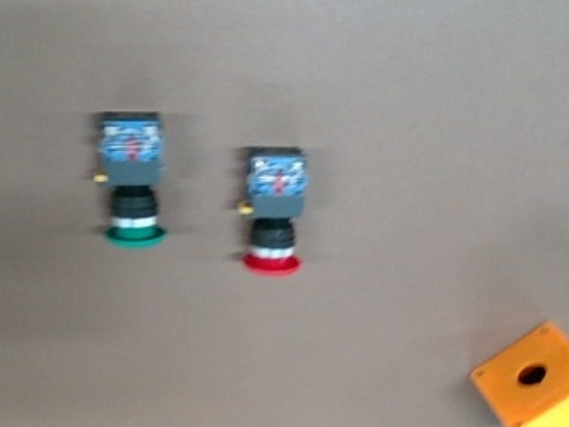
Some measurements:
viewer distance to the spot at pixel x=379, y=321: 19.1 in
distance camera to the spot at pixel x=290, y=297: 18.4 in
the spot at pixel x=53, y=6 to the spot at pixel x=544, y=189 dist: 13.2 in
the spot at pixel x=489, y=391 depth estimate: 19.1 in
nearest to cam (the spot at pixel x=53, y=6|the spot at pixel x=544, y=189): the spot at pixel x=53, y=6
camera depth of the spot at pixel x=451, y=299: 19.1 in
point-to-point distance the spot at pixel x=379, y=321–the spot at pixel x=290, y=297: 2.8 in
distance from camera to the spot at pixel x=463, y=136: 17.5 in
